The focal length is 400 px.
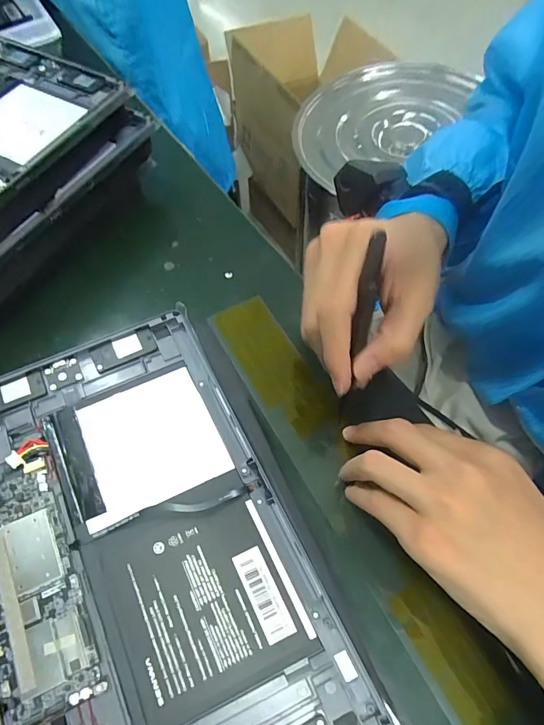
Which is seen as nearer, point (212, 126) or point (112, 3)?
point (112, 3)

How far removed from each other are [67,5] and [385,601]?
82.9 cm

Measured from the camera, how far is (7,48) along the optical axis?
399 mm

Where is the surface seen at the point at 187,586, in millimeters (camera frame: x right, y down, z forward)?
(-42, 111, 175)

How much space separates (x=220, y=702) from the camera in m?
0.149

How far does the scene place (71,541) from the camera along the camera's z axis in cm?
18.6

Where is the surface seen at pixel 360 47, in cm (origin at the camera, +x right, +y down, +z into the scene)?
(23.3, -82.9, 130.5)

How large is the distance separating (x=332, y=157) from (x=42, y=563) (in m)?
0.875

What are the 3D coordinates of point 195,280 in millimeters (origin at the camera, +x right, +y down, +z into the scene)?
(-68, -64, 361)

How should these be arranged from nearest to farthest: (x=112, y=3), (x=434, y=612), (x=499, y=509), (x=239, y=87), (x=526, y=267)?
(x=499, y=509) → (x=434, y=612) → (x=526, y=267) → (x=112, y=3) → (x=239, y=87)

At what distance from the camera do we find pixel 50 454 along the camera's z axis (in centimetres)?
21.4

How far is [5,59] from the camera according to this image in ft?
1.279

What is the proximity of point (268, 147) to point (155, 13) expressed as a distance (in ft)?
1.255

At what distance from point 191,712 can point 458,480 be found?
0.533 feet

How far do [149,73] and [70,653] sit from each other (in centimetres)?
78.4

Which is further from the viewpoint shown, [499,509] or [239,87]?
[239,87]

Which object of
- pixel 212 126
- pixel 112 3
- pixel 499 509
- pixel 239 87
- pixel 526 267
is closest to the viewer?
pixel 499 509

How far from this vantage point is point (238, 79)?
111.4 cm

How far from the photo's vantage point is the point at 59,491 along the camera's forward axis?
202mm

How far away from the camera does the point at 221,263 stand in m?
0.368

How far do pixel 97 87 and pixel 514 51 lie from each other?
316 millimetres

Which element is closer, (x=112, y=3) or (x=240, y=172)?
(x=112, y=3)

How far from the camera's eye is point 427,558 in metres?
0.181
